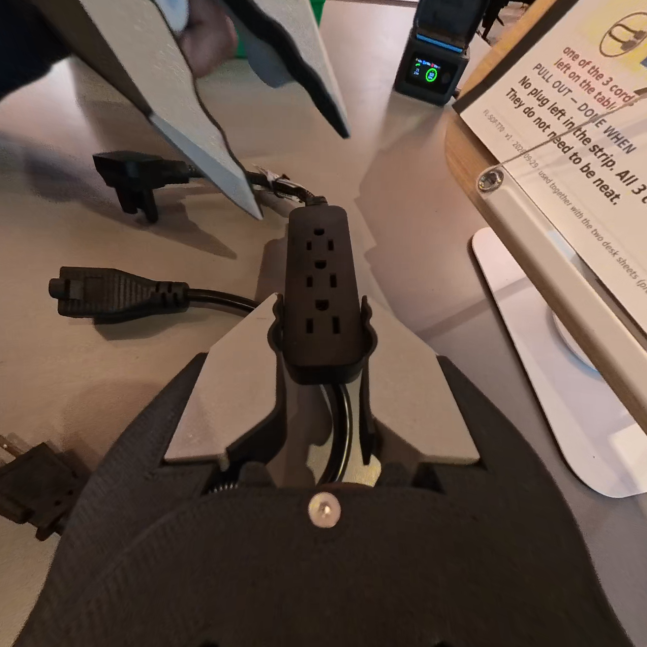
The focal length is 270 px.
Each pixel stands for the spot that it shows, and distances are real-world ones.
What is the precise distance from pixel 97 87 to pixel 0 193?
15.1cm

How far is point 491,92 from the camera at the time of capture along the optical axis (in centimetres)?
15.7

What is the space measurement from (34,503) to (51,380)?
6.6cm

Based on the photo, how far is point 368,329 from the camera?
10.8 cm

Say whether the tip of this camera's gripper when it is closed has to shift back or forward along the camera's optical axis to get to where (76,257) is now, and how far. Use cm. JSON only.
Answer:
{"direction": "forward", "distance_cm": 3.5}

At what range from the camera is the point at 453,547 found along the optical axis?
4.5 centimetres

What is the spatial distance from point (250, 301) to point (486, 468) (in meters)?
0.154

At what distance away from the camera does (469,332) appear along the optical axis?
0.215 metres

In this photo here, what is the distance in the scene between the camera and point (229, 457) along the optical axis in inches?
2.46

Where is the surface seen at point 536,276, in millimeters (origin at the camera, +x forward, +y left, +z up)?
(139, -109, 24)

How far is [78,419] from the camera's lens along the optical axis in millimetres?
149

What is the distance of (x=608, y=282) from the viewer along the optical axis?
122 mm

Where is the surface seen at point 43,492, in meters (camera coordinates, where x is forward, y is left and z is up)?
(0.120, 0.124, -0.074)

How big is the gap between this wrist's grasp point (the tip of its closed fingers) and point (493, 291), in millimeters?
166

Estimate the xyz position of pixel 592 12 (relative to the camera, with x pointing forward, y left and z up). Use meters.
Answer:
(0.129, -0.128, 0.148)

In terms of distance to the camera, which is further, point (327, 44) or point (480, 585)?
point (327, 44)

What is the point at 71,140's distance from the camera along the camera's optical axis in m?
0.231

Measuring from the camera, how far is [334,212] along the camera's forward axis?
0.584 ft

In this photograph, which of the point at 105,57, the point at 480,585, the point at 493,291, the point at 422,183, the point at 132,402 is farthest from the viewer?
the point at 422,183

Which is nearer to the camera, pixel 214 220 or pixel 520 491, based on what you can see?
pixel 520 491

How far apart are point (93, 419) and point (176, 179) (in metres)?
0.171

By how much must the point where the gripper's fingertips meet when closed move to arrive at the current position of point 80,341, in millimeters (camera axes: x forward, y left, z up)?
(13, 148, -25)

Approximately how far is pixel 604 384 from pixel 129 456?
30.1cm

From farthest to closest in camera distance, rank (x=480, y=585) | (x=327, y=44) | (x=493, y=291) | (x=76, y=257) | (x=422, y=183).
(x=327, y=44) → (x=422, y=183) → (x=493, y=291) → (x=76, y=257) → (x=480, y=585)

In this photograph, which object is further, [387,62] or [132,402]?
[387,62]

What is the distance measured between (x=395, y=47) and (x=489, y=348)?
481mm

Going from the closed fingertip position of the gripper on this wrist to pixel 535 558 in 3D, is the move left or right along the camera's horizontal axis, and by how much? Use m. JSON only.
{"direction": "right", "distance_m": 0.037}
